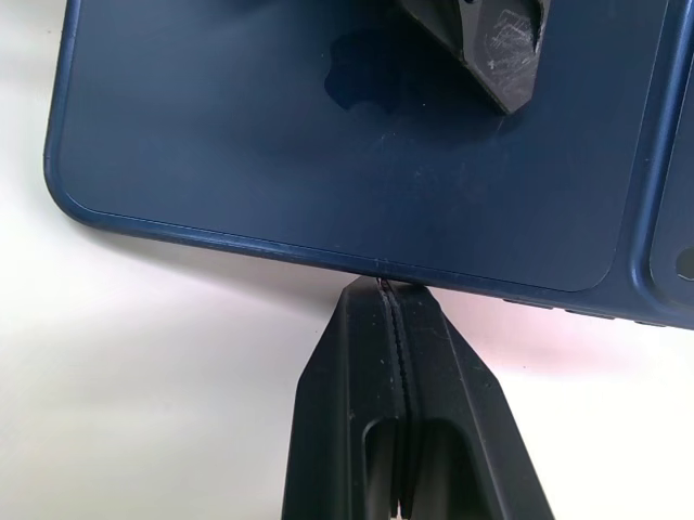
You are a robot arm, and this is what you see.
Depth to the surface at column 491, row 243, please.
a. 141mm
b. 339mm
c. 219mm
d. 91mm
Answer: d.
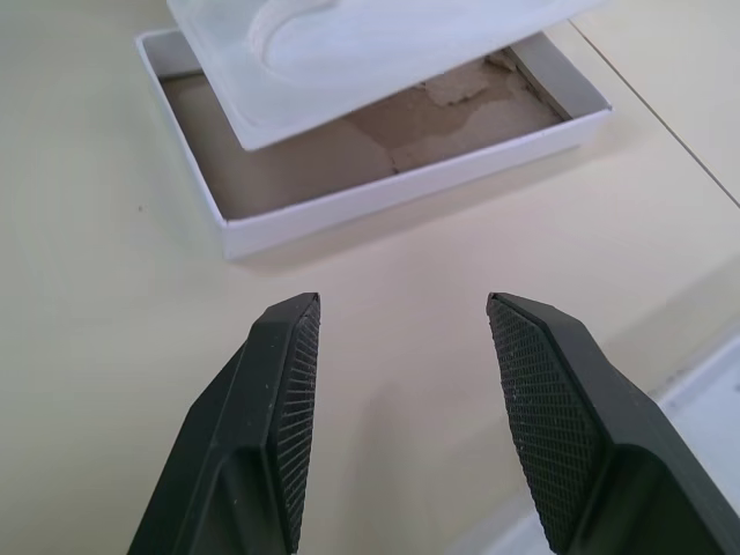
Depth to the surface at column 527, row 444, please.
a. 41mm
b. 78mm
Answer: b.
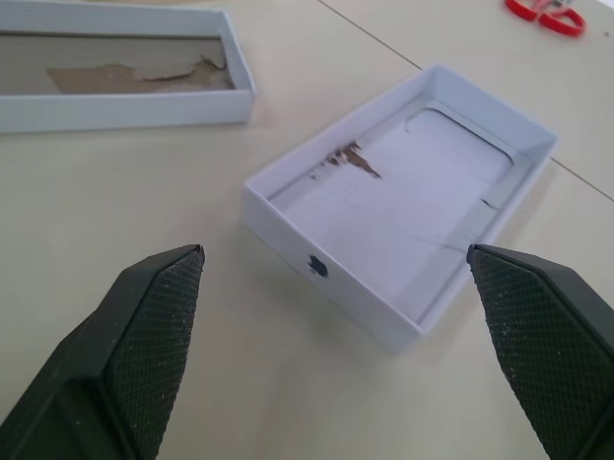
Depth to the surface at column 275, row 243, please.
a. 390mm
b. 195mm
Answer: b.
